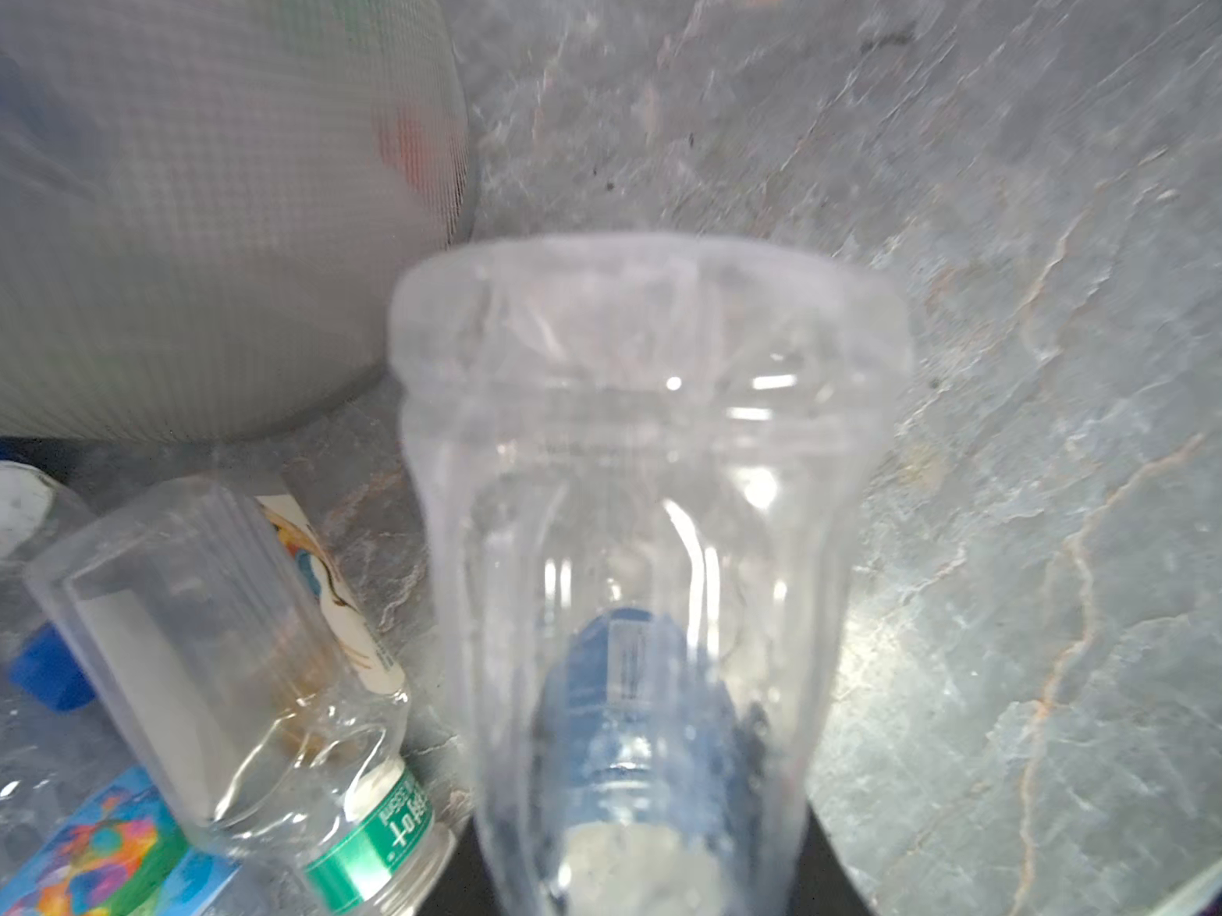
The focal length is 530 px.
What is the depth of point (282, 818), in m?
0.161
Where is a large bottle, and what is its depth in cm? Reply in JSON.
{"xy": [252, 721], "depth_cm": 16.1}
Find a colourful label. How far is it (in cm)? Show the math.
Position in the image: (357, 868)
Opposite edges: (356, 828), (397, 869)
Apparent size = sqrt((397 - 356)^2 + (869 - 828)^2) = 58 px
Real size ≈ 1.9 cm
Distance from the camera = focal length * real size / apparent size = 530 * 1.9 / 58 = 17.4 cm
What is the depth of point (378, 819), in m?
0.170
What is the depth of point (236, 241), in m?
0.115
